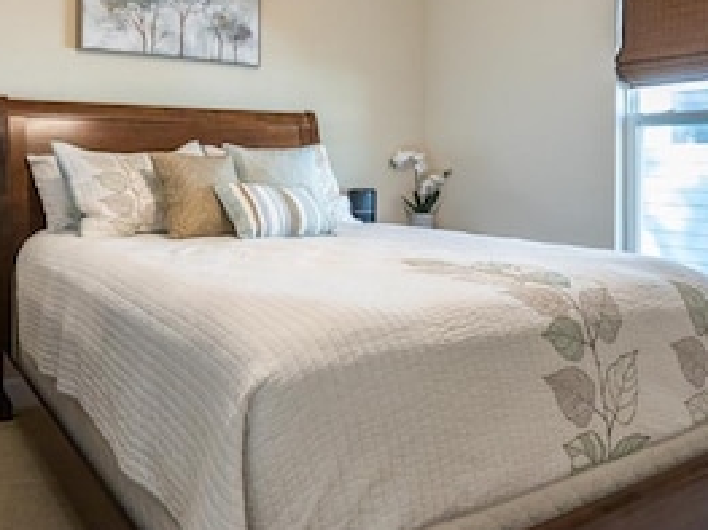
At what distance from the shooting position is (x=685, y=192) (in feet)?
10.4

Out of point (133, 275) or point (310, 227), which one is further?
point (310, 227)

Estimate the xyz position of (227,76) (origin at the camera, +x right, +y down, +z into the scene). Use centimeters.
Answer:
(-67, -99, 336)

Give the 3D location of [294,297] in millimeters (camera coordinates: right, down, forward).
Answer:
(-128, 58, 1362)

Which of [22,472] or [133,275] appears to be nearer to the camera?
[133,275]

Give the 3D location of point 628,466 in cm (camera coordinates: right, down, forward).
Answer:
(57, 42, 160)

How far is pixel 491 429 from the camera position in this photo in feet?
4.41

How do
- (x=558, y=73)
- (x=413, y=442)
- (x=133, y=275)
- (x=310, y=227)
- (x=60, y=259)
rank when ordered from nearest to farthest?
(x=413, y=442) < (x=133, y=275) < (x=60, y=259) < (x=310, y=227) < (x=558, y=73)

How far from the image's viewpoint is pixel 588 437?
1.51 m

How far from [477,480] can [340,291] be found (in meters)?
0.44

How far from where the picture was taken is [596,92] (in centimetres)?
334

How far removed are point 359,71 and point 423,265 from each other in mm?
2383

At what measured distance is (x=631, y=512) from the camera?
60.0 inches

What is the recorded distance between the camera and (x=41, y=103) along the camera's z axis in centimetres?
274

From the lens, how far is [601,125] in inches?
132

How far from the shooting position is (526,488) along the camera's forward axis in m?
1.41

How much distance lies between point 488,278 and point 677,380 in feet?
1.66

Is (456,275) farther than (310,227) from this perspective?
No

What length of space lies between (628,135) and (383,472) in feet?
8.63

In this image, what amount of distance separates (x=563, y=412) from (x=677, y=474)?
370mm

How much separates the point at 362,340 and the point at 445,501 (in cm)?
33

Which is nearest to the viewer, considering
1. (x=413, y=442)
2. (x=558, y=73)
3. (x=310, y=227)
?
(x=413, y=442)

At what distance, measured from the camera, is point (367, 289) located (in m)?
1.48
